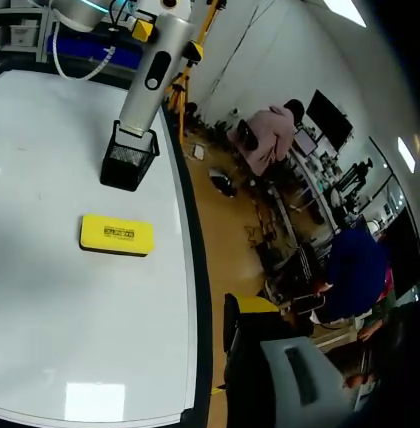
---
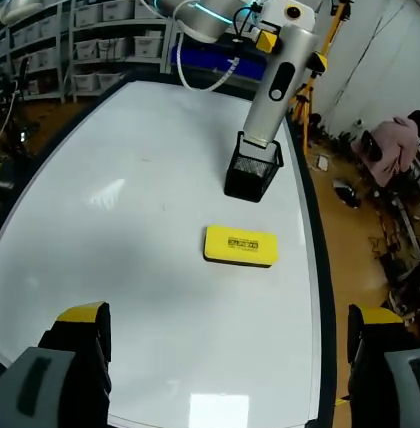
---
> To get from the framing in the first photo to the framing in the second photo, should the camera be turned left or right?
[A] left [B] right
[A]
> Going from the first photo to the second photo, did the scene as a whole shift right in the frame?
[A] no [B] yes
[B]
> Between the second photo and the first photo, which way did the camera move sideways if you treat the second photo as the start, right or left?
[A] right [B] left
[A]
